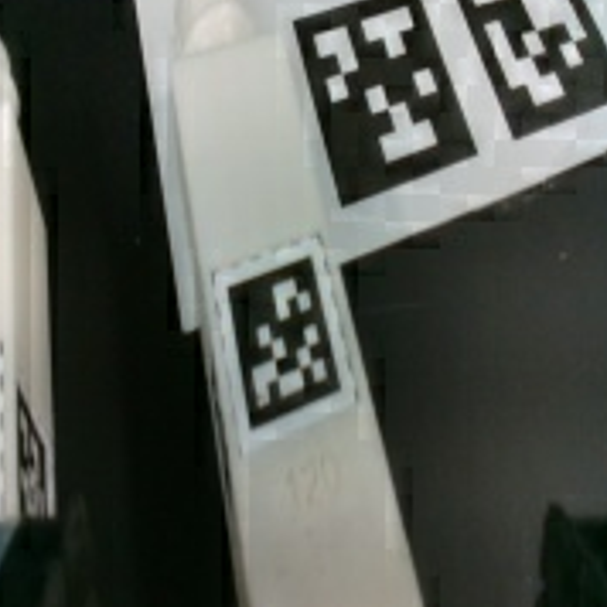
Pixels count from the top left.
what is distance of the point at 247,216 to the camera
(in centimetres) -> 12.3
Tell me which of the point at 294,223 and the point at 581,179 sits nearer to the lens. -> point at 294,223
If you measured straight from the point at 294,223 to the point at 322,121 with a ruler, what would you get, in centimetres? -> 5.6
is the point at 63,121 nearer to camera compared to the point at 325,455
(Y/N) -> N.
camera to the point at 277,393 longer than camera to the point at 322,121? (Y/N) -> N.
